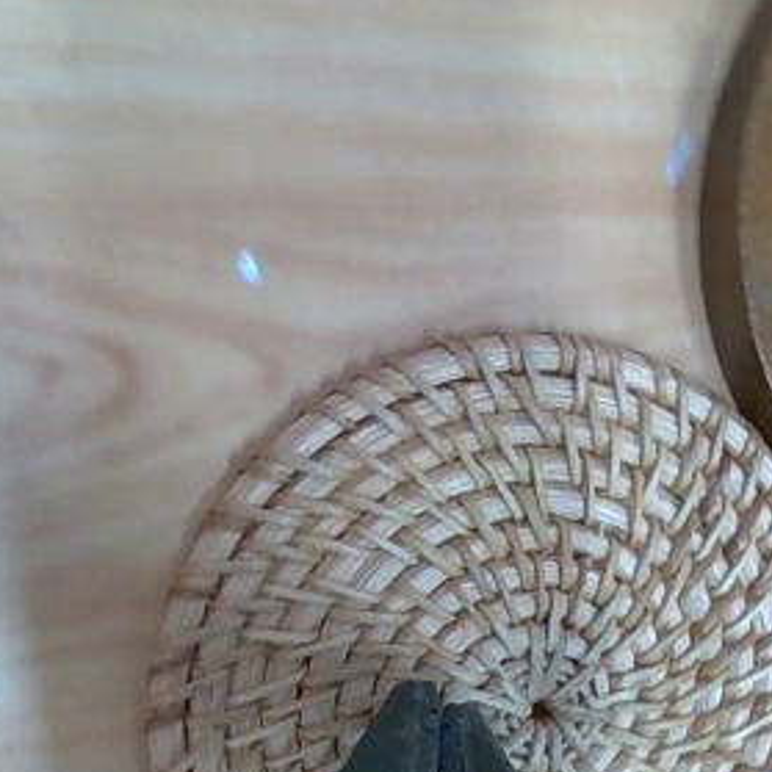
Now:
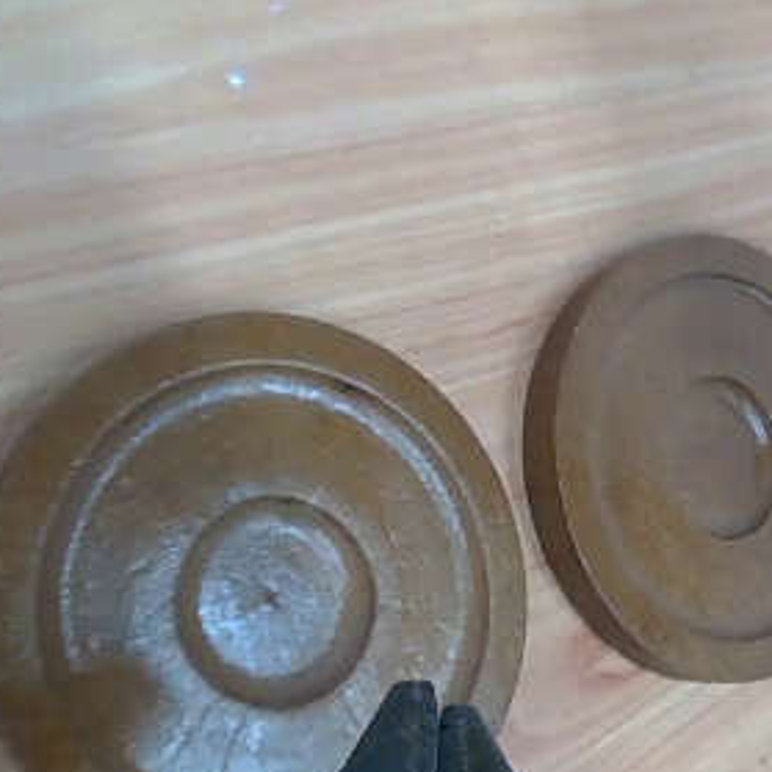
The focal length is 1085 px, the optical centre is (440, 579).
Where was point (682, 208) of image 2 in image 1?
out of view
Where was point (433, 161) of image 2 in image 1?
out of view
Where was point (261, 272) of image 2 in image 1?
out of view
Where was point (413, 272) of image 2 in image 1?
out of view
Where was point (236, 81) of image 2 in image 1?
out of view
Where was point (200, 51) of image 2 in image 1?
out of view
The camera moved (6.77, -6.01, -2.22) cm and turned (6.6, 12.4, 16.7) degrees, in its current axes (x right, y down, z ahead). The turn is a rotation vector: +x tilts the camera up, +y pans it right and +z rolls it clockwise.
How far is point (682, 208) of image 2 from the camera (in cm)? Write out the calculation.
In image 1: out of view, so can't triangulate
Depth by eye: about 27.4 cm
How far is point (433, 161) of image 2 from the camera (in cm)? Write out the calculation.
In image 1: out of view, so can't triangulate
Depth by eye: about 23.7 cm
